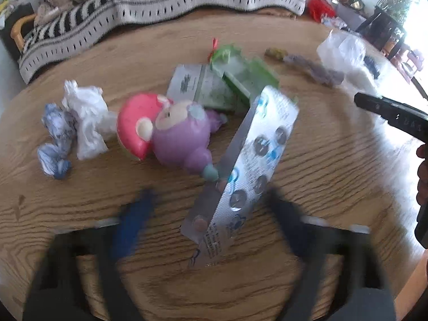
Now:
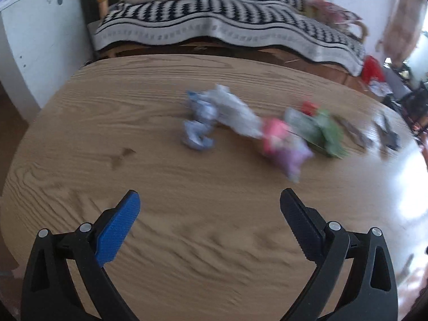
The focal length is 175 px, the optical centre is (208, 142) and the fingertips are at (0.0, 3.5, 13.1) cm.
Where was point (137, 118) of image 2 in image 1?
[24, 156]
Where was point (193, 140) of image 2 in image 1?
[45, 171]
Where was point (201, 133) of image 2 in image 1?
[56, 156]
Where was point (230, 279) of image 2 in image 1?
out of view
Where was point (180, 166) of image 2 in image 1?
[51, 206]
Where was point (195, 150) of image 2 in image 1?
[58, 179]
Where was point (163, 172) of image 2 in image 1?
[42, 216]
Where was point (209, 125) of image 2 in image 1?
[59, 142]
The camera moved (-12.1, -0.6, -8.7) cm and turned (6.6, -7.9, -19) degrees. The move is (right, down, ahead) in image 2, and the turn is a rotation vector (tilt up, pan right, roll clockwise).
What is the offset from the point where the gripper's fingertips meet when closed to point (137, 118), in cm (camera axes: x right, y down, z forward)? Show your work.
Match in image 1: (24, 156)
Lens distortion: too large to triangulate
Depth ≈ 26.4 cm
Right of the camera ≈ -11.5 cm
Down from the camera ≈ -4.0 cm
Offset = (right, down, depth) - fingertips = (-11.5, -4.0, 26.4) - (0.0, 3.5, 13.1) = (-11.5, -7.5, 13.3) cm
Between the fingers? no
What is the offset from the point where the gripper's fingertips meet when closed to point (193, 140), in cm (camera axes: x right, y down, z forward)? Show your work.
Match in image 1: (45, 171)
Lens distortion: too large to triangulate
Depth ≈ 21.6 cm
Right of the camera = (x - centre x) · depth / focal length = (193 - 208) · 21.6 / 175 = -1.9 cm
Down from the camera = (y - centre y) · depth / focal length = (140 - 142) · 21.6 / 175 = -0.2 cm
Offset = (right, down, depth) - fingertips = (-1.9, -0.2, 21.6) - (0.0, 3.5, 13.1) = (-1.9, -3.7, 8.5) cm
Between the fingers? no
